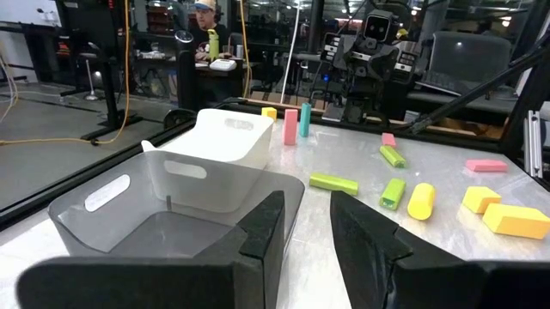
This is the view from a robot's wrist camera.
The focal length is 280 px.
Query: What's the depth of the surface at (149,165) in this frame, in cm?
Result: 33.9 cm
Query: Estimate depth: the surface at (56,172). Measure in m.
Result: 2.103 m
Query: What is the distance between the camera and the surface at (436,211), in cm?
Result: 41.0 cm
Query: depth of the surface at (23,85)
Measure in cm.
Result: 375.3 cm
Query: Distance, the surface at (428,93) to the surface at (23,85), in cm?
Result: 491.8 cm
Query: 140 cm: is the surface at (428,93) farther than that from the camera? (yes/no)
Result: no
